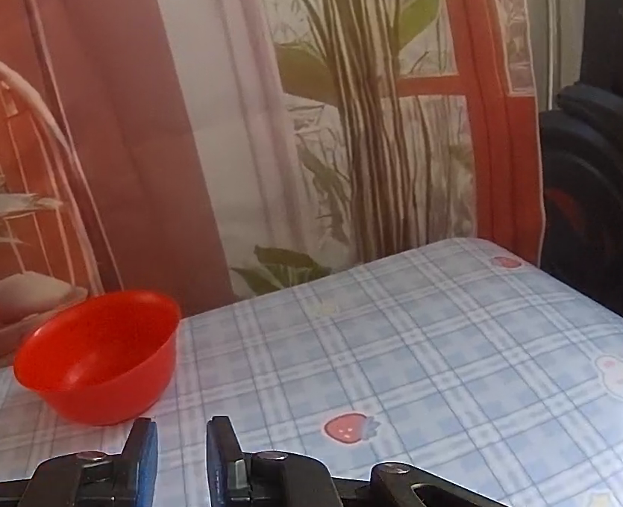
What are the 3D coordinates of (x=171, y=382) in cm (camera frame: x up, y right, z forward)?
(-9.2, -9.9, 38.2)

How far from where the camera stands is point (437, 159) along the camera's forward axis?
1.975 feet

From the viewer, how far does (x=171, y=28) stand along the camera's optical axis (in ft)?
1.57

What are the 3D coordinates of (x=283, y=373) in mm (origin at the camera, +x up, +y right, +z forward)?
(-82, -18, 377)

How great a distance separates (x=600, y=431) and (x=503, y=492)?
0.241 feet

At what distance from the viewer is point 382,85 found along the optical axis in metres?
0.56

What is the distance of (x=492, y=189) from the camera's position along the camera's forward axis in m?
0.63

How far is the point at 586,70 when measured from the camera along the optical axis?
656 mm

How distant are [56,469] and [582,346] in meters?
0.35

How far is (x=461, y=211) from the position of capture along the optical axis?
632mm

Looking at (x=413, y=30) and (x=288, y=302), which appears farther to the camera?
(x=413, y=30)

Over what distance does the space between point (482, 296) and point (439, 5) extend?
314 mm

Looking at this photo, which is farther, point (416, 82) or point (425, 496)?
point (416, 82)

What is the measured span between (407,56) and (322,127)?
120 mm

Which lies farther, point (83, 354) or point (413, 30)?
point (413, 30)

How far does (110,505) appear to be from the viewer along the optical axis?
0.08 m

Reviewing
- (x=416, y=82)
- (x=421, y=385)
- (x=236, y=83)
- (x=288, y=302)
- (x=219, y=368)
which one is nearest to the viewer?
(x=421, y=385)

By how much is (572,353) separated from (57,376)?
0.36 m

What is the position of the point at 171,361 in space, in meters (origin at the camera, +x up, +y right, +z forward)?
(-0.071, -0.091, 0.356)

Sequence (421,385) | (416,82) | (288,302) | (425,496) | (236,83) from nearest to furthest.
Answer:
(425,496) → (421,385) → (288,302) → (236,83) → (416,82)

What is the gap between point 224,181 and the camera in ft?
1.83

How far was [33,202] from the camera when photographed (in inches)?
19.77

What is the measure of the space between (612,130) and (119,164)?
59.2 centimetres
